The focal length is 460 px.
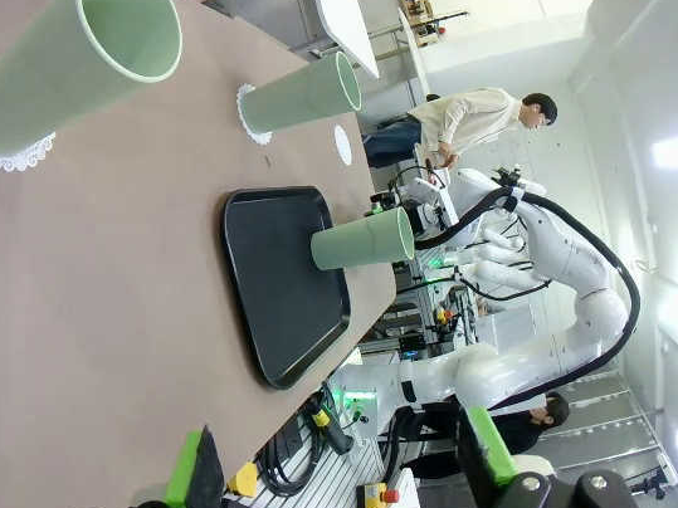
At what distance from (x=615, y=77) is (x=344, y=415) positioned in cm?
367.6

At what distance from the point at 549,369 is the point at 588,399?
3.484m

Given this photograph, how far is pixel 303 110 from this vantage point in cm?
60.1

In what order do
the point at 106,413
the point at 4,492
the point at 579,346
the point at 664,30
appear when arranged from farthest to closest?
the point at 664,30 > the point at 579,346 > the point at 106,413 > the point at 4,492

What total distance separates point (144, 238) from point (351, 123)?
2.802 feet

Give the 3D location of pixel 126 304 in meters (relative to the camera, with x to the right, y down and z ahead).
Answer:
(-0.185, 0.044, 0.366)

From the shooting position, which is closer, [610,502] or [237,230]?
[610,502]

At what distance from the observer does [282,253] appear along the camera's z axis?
0.658 metres

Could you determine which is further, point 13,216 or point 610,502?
point 13,216

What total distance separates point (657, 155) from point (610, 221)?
138.9 centimetres

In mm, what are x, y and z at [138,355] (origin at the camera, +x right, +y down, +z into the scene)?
(-175, 88, 365)

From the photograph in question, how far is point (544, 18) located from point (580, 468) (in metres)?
3.982

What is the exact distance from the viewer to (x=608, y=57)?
3184 millimetres

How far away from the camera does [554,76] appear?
4.079 metres

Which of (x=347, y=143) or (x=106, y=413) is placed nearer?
(x=106, y=413)

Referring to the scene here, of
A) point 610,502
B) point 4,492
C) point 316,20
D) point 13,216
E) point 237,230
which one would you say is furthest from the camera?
point 316,20

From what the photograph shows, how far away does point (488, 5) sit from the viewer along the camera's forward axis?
418.6 cm

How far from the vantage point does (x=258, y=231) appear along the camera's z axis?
60.2cm

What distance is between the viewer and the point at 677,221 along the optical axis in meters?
2.578

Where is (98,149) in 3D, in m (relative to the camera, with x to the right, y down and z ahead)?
(-0.214, -0.094, 0.360)

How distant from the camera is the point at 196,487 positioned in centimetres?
10.1

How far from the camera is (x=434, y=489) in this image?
10.206ft

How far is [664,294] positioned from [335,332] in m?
3.314
